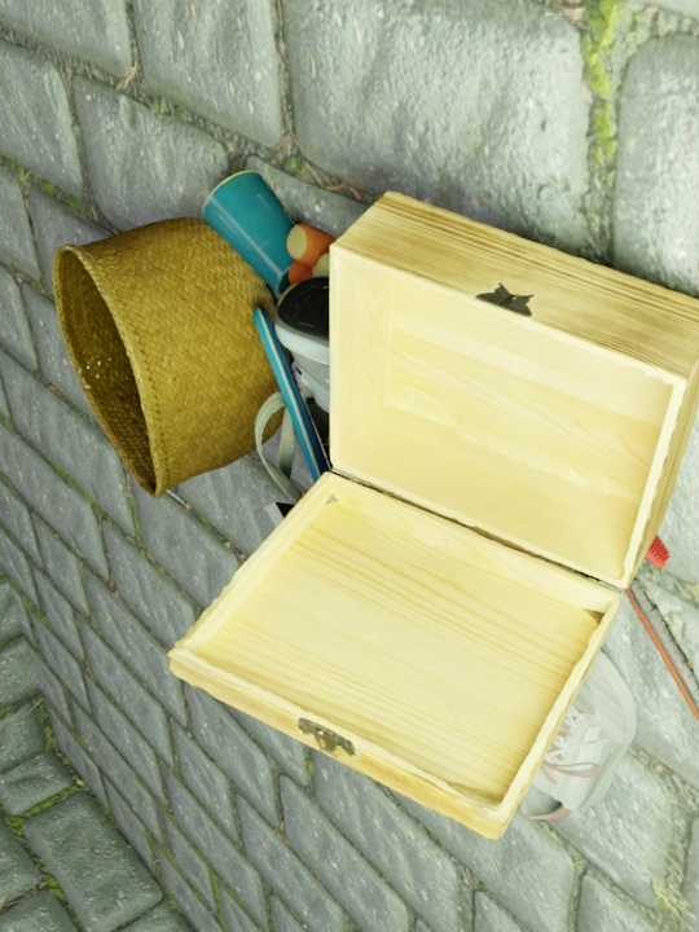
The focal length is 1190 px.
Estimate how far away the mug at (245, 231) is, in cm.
126.8
